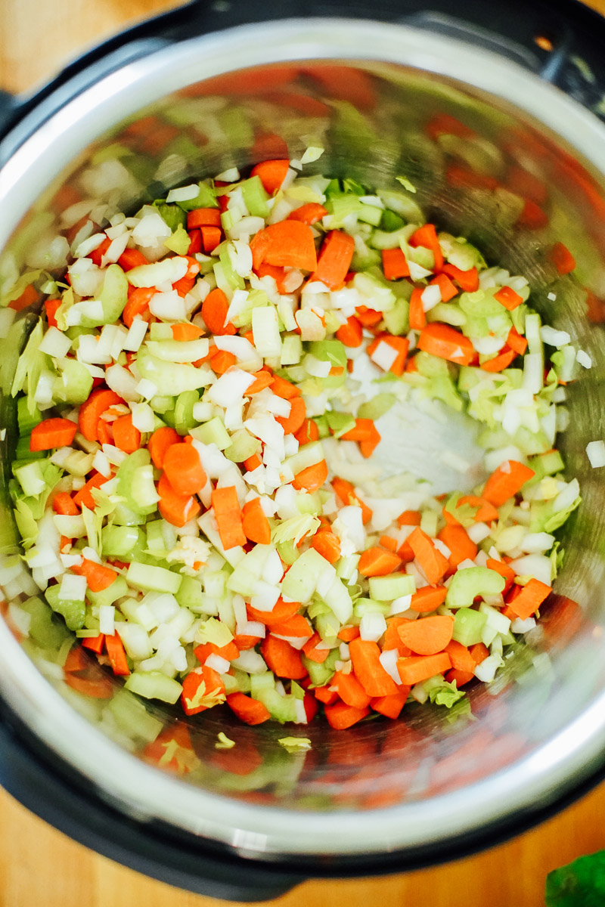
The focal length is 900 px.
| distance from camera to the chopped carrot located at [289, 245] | 32.6 cm. |
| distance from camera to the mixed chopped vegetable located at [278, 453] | 32.9 cm. |
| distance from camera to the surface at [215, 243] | 32.7 cm. |
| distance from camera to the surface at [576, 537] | 33.7 cm. |
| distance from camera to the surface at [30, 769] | 27.0 cm. |
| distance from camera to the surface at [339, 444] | 35.4 cm. |
